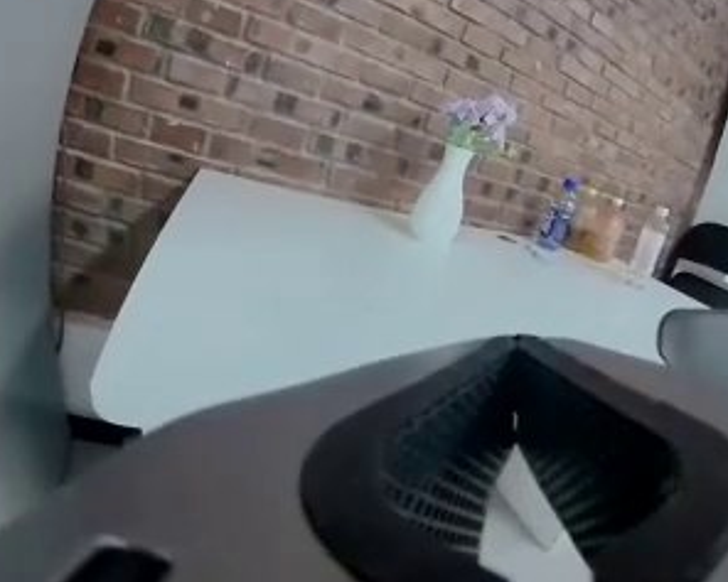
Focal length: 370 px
camera range to the spot at pixel (x=537, y=325) - 54.0 cm
the desk at (x=293, y=283) distance to camera - 49.7 cm
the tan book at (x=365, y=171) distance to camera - can't see any tan book
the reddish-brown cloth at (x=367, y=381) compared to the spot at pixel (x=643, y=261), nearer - not visible
depth at the spot at pixel (x=298, y=8) - 61.3 cm
